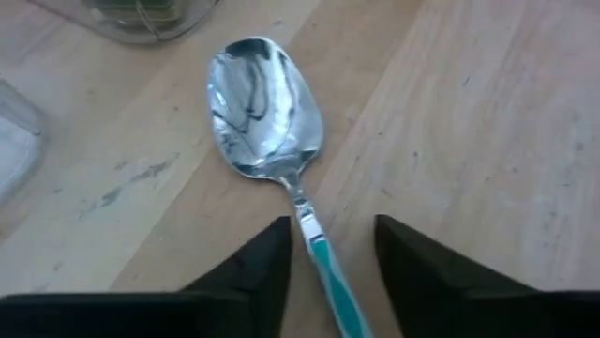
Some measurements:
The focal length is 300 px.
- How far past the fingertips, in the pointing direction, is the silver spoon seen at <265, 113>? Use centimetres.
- 1.9 centimetres
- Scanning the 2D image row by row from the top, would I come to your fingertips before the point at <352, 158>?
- No
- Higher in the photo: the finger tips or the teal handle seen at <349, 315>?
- The finger tips
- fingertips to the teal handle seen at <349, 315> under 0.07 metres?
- Yes
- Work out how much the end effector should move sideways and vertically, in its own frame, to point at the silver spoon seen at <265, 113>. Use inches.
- Left by 0.9 inches, then up by 1.5 inches
